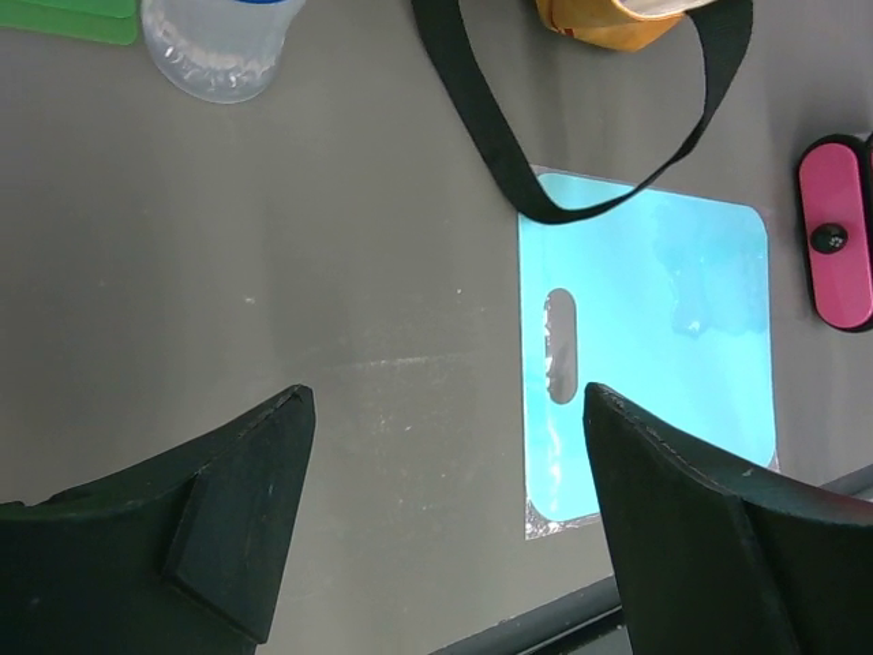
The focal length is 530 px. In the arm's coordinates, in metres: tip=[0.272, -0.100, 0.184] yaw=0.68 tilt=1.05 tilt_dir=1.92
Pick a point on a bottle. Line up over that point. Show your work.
Bottle: pixel (216, 48)
Spot straight below the gripper: (300, 388)
Offset right in the picture ≈ -0.055 m
Offset up in the picture ≈ 0.148 m
Picture right, in the arm's axes = (cos(yaw), sin(yaw)) = (cos(0.68), sin(0.68)) = (0.778, 0.629)
Picture up, in the arm's axes = (-sin(yaw), cos(yaw)) = (-0.629, 0.778)
Move = offset right × picture right + offset up × picture up = -0.055 × (0.778, 0.629) + 0.148 × (-0.629, 0.778) = (-0.136, 0.081) m
Target = tip + move = (0.272, -0.100) + (-0.136, 0.081) = (0.136, -0.019) m
Length of the move = √((-0.136)² + 0.081²) = 0.158 m
Lined up already (within 0.02 m)? 0.158 ≥ 0.02, so no
